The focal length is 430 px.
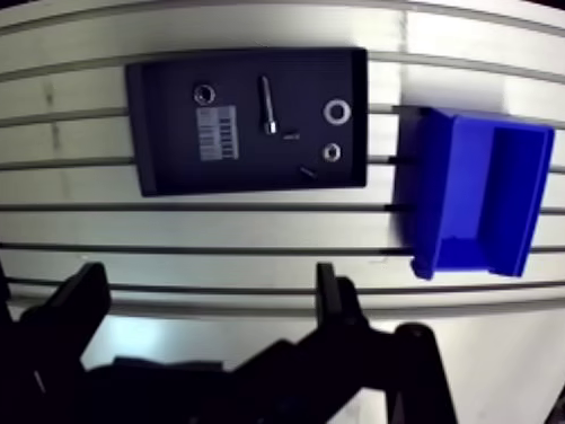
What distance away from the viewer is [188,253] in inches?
17.83

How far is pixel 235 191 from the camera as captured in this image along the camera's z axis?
39.2 centimetres

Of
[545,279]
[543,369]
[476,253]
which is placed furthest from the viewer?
[543,369]

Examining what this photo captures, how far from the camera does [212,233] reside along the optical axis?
1.446 feet

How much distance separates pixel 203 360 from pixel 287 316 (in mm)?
121

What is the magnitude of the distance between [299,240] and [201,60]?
20.3 cm

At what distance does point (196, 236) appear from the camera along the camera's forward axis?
17.38 inches

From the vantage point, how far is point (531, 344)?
1.606 ft

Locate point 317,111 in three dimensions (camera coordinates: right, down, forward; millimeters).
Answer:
(31, -91, 384)

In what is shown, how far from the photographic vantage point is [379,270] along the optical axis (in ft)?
1.494

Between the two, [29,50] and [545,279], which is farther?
[545,279]

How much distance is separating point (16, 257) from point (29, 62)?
23.7 cm

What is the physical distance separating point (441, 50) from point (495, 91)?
7.1cm

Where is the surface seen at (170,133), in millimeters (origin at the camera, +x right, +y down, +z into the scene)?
(-105, -74, 394)

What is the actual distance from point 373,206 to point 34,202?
0.370 m

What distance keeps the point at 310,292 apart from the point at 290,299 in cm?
2.4

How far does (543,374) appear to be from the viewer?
0.515m

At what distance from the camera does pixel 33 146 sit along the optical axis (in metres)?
0.402

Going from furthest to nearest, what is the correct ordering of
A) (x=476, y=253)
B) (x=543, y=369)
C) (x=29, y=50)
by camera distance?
1. (x=543, y=369)
2. (x=476, y=253)
3. (x=29, y=50)

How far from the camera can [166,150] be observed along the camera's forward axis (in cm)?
40.0

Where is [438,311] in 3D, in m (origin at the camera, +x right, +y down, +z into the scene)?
(0.182, 0.116, 0.474)

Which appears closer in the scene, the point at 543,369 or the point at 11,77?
the point at 11,77

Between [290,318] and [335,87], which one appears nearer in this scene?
[335,87]
